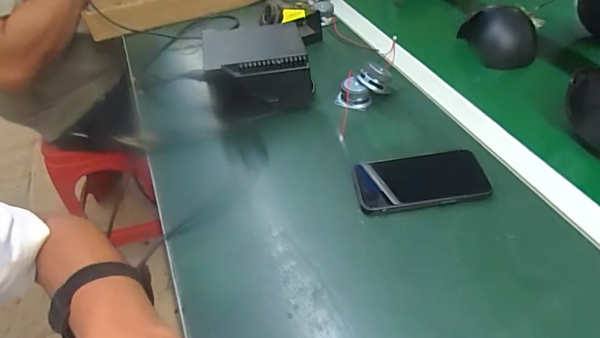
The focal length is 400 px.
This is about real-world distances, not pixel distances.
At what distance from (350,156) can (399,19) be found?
0.565 m

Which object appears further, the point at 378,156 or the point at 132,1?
the point at 132,1

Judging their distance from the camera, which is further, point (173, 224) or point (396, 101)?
point (396, 101)

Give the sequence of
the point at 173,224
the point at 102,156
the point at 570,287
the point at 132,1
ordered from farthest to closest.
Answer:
the point at 102,156 → the point at 132,1 → the point at 173,224 → the point at 570,287

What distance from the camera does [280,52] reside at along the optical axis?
0.530m

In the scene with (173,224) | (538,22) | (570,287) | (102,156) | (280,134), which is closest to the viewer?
(570,287)

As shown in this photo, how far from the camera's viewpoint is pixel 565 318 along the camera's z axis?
1.133ft

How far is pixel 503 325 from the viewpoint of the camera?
34.8 cm

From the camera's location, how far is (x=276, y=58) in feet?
1.722

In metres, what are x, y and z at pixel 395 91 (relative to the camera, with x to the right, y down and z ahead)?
(0.140, -0.114, 0.587)

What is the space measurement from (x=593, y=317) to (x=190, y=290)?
0.365 meters

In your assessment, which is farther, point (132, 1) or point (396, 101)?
point (132, 1)

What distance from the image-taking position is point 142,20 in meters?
0.823

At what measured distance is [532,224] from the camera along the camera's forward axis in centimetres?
40.9

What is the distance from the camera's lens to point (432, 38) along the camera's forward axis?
0.897m

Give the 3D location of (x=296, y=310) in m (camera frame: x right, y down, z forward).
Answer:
(-0.003, 0.133, 0.377)

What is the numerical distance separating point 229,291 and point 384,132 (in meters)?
0.285

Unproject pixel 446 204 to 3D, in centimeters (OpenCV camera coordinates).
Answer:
(16.1, 3.9, 44.0)

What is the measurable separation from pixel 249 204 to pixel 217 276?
0.335 feet

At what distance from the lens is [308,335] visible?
0.361 m

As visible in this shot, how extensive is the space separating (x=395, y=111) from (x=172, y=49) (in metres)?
0.452

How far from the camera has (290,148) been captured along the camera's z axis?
0.537m

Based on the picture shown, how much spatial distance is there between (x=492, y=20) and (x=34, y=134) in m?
1.811
